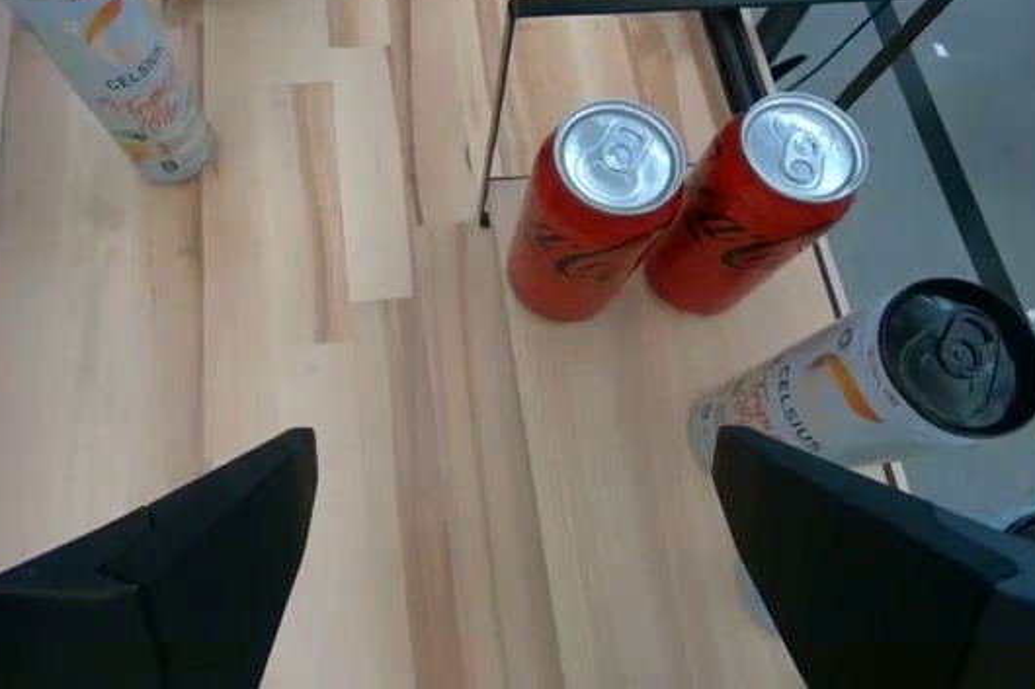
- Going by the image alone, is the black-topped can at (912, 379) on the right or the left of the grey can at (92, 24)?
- right
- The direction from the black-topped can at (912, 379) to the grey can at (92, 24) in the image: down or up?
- up
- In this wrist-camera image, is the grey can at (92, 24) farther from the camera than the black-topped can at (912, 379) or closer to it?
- farther
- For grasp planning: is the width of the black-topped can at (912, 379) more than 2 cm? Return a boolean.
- true
